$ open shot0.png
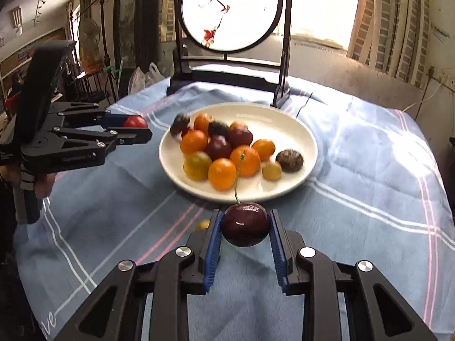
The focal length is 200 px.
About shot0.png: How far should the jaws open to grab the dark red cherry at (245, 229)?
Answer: 0.029 metres
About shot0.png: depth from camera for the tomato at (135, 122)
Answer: 0.191 metres
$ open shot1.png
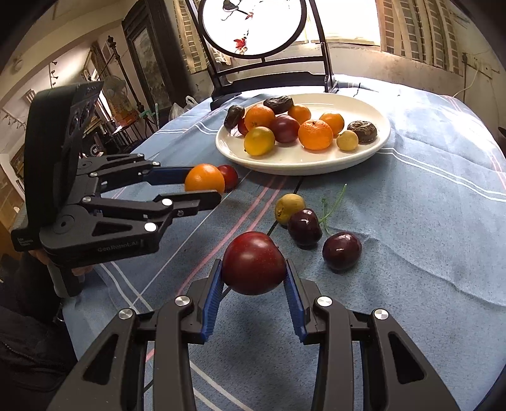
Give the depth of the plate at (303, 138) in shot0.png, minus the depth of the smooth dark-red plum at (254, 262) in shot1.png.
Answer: 0.230 metres
